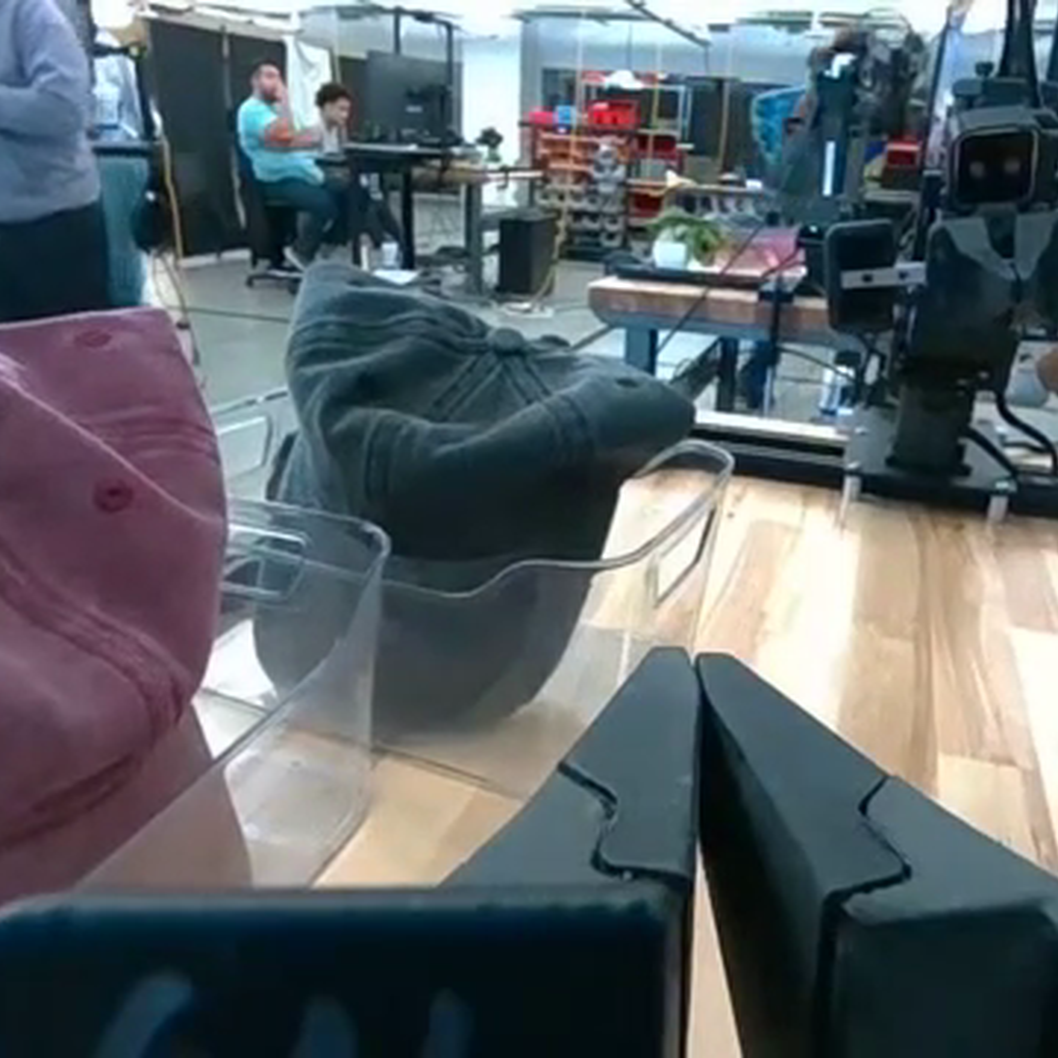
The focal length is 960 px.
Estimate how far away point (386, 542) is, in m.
0.394
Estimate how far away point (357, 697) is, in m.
0.399
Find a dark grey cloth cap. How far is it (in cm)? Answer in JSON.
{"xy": [477, 430], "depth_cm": 38.9}
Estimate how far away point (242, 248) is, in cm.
433.2
